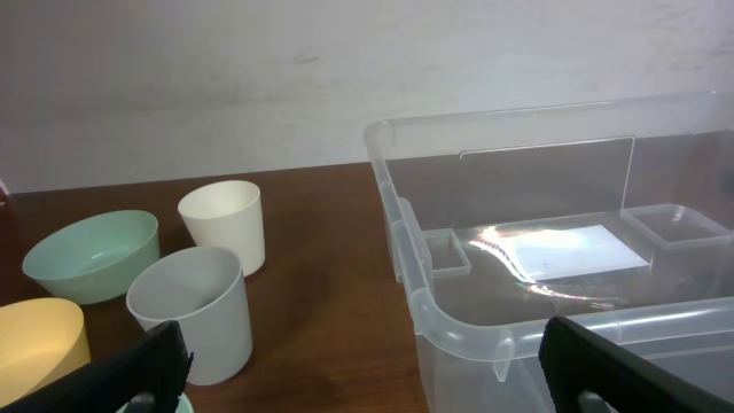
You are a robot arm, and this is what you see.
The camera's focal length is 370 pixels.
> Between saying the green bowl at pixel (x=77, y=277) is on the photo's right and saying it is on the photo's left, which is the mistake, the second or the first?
the first
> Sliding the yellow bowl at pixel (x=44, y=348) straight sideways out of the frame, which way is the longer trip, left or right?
right
